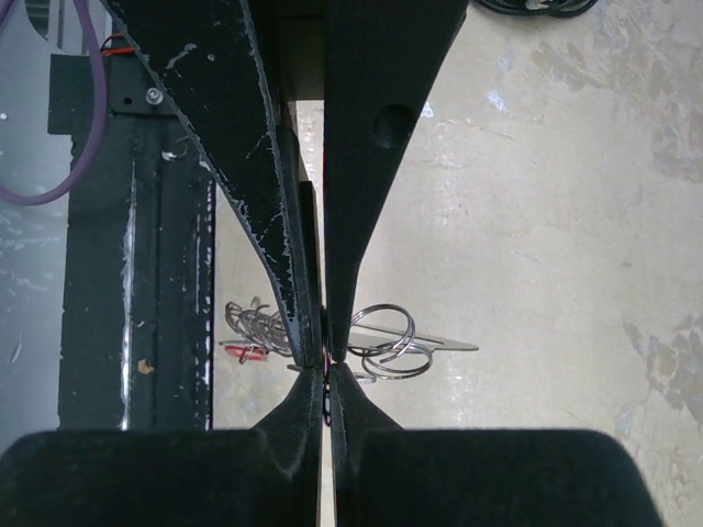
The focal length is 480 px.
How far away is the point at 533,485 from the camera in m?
0.032

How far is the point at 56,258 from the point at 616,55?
0.535m

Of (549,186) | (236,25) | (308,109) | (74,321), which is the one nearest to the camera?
(236,25)

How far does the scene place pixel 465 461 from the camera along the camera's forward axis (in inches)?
1.29

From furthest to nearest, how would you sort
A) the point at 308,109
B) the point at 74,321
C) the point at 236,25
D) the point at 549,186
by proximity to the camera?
the point at 549,186 → the point at 308,109 → the point at 74,321 → the point at 236,25

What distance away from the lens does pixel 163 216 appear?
378mm

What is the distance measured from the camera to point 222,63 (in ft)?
0.243

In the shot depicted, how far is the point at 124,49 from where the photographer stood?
1.229 ft

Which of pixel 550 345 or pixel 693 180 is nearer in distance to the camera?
pixel 550 345

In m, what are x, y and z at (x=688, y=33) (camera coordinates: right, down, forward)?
(0.335, -0.229, 0.486)

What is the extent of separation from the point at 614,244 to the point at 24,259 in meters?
0.502

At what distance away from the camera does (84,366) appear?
0.353m

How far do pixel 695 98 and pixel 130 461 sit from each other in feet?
1.959

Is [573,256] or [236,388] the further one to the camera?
[573,256]

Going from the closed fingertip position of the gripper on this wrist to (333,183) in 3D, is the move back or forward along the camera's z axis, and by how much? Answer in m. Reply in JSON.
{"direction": "back", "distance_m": 0.051}

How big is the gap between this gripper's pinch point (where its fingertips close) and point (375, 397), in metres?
0.261

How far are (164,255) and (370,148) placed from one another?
0.324m

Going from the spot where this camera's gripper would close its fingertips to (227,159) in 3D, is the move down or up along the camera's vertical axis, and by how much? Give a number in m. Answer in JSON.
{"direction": "up", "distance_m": 0.048}

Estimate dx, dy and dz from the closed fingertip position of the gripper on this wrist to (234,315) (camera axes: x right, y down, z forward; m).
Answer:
(-0.086, 0.014, 0.230)

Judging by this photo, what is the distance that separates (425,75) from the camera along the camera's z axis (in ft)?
0.254

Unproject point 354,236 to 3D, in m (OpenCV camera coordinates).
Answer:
(0.000, -0.006, 0.108)

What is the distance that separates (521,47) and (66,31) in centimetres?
39.7

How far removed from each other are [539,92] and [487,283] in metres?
0.188

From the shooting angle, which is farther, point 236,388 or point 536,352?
point 536,352

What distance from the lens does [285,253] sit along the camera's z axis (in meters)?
0.109

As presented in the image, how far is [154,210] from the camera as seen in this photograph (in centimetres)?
37.7

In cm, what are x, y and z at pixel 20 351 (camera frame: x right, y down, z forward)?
(-25.0, 6.7, 34.7)
